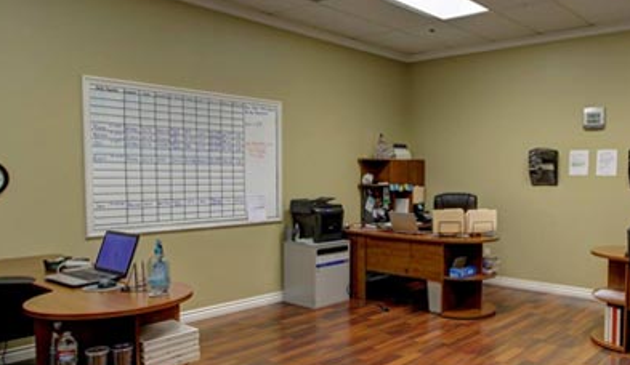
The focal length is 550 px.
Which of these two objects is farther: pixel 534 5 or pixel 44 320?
pixel 534 5

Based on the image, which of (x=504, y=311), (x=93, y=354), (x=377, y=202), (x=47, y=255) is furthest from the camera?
(x=377, y=202)

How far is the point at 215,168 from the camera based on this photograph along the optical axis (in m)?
5.35

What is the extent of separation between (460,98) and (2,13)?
462 cm

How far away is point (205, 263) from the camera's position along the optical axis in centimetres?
525

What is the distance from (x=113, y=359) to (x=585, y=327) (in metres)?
3.76

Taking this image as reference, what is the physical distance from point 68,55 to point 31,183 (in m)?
0.98

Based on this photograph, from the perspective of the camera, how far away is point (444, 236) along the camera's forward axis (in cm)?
510

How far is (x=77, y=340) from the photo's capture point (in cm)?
286

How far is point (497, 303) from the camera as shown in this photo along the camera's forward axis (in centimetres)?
548

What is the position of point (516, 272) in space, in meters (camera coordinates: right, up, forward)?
(2.38, -1.06, 6.15)

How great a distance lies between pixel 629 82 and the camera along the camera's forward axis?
5203mm

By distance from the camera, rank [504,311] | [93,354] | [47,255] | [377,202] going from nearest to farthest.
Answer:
[93,354], [47,255], [504,311], [377,202]

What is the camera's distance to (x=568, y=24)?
5374mm

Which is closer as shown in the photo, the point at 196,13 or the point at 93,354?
the point at 93,354

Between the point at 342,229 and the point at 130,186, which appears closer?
the point at 130,186

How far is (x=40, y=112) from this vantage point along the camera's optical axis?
4.38m

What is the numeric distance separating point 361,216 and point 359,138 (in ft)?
3.08

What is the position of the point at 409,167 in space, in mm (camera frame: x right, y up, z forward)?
(1148, 182, 6547)

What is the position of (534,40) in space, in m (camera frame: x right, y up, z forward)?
(2.44, 1.58, 5.91)

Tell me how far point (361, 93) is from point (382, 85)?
430 millimetres

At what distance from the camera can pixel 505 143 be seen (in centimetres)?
625

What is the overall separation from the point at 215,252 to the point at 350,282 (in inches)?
57.7
